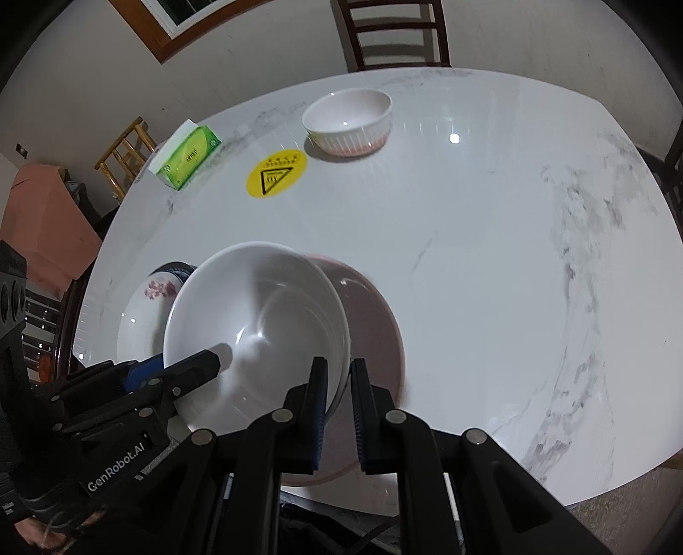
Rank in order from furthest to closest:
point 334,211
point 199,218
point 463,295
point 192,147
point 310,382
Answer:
point 192,147 > point 199,218 > point 334,211 > point 463,295 > point 310,382

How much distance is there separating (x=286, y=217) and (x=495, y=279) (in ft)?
0.790

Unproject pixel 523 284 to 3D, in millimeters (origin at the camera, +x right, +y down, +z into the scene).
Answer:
(172, -10, 198)

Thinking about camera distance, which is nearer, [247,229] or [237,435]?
[237,435]

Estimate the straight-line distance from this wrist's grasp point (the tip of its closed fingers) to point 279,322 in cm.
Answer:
5.7

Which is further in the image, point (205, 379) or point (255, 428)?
point (205, 379)

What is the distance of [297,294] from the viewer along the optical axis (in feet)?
0.518

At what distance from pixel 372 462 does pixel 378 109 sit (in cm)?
37.6

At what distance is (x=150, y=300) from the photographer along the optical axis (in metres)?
0.300

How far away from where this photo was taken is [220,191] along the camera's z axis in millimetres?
371

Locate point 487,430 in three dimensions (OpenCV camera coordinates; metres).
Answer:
(0.123, 0.111, 0.169)

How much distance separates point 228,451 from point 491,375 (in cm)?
20.2

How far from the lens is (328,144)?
271 mm

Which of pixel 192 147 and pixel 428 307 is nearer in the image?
pixel 428 307

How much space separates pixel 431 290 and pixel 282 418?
7.29 inches

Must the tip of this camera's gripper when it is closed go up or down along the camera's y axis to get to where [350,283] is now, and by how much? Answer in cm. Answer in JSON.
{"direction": "up", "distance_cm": 4.3}

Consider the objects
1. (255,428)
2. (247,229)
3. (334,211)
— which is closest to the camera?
(255,428)

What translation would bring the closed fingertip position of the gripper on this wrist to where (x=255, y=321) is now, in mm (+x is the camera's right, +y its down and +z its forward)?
(-56, -19, 42)

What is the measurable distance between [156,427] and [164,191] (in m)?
0.565

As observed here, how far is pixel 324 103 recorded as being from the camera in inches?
11.38

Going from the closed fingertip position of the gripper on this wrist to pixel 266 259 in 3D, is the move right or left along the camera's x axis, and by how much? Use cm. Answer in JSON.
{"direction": "left", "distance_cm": 4.1}

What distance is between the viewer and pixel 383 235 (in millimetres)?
257

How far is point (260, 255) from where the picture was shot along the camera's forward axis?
5.66 inches

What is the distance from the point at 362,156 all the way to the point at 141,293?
14.07 inches

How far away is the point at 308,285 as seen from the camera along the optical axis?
5.81 inches

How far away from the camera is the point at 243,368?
0.552 feet

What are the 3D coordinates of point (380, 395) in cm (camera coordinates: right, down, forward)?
(1.6, 3.8, 9.2)
